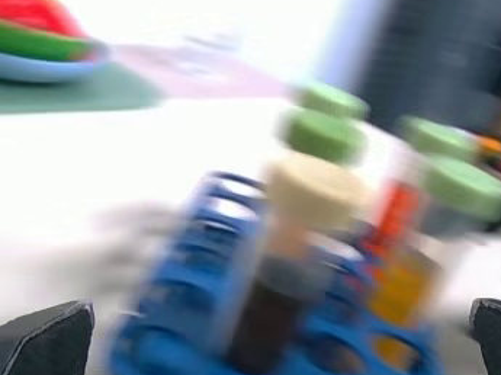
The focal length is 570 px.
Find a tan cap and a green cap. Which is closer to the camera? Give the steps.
Tan cap: at (311, 189), depth ≈ 17.6 cm
Green cap: at (472, 192), depth ≈ 23.9 cm
Compare the depths: 17.6 < 23.9
Closer: tan cap
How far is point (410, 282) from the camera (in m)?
0.268
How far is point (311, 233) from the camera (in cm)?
18.5
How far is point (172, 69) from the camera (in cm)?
78.8
